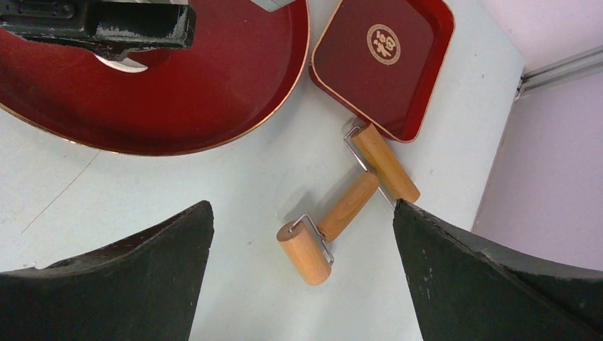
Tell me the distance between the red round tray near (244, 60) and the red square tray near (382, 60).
7.2 inches
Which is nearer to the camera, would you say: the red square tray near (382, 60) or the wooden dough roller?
the wooden dough roller
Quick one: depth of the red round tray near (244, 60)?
12.2 inches
